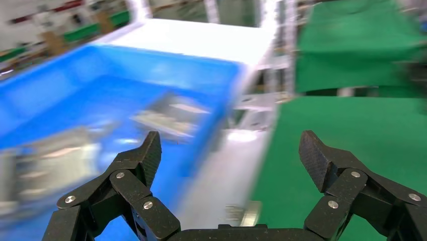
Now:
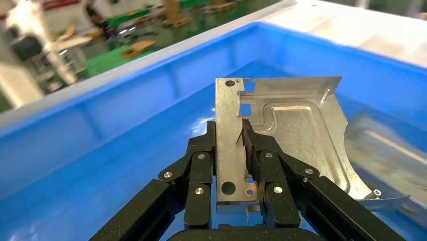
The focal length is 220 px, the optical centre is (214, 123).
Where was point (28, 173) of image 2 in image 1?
out of view
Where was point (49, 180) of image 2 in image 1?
out of view
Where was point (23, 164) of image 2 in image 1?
out of view
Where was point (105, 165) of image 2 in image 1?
out of view
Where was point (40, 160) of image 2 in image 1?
out of view
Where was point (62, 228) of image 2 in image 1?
out of view
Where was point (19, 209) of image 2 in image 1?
out of view
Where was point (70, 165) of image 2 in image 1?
out of view
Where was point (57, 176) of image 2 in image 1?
out of view
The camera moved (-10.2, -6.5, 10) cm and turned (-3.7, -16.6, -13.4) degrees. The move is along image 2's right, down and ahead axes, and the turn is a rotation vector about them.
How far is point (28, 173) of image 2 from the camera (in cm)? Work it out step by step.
Match in image 1: out of view, so can't triangulate
Depth ≈ 27.5 cm
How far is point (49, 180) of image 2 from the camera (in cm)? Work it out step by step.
Match in image 1: out of view, so can't triangulate
Depth ≈ 28.4 cm
